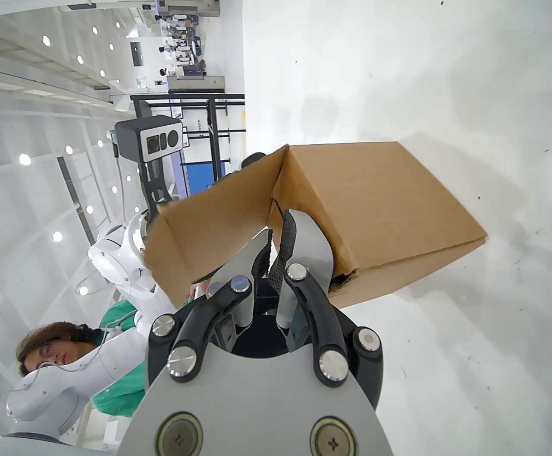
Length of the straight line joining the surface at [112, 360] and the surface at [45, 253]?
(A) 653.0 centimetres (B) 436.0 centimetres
B
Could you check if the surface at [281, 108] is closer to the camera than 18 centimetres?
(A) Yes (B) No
B
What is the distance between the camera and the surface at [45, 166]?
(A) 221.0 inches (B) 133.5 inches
B
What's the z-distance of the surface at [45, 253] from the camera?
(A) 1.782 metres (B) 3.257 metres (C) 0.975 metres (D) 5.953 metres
B
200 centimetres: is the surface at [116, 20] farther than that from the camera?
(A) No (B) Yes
B
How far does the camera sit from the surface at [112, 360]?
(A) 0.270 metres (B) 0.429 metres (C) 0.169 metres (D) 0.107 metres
B
